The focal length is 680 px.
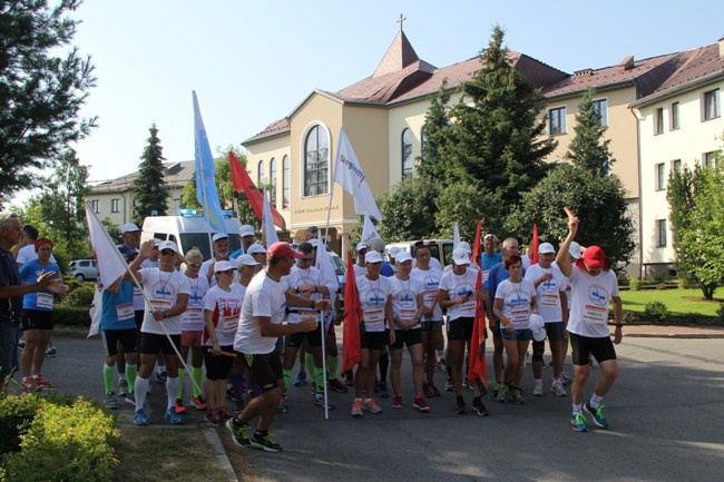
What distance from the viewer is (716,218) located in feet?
72.9

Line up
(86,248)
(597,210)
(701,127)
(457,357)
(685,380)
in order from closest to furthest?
(457,357)
(685,380)
(597,210)
(701,127)
(86,248)

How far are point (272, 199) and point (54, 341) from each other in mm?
42410

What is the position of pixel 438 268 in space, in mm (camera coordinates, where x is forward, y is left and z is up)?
(9445, -1067, -389)

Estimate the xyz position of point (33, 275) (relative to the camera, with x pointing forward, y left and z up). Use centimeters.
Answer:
(916, 445, -47)

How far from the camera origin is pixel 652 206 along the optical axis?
4150cm

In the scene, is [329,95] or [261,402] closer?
[261,402]

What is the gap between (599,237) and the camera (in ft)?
78.7

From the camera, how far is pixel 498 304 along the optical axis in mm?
8625

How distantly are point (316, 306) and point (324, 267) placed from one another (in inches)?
78.1

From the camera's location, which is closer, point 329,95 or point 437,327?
point 437,327

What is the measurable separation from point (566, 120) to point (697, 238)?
910 inches

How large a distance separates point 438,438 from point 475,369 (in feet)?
4.42

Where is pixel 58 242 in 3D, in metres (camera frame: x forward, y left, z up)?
(33.25, 14.94, -0.05)

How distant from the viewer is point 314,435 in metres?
7.27

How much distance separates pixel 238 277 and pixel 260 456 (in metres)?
2.31

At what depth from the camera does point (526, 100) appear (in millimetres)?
32500

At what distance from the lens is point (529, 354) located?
498 inches

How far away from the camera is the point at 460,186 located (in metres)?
28.5

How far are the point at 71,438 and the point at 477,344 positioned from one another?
16.3 feet

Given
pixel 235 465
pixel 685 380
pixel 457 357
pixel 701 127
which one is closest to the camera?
pixel 235 465

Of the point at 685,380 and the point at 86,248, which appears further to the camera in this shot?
the point at 86,248

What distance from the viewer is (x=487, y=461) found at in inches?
249
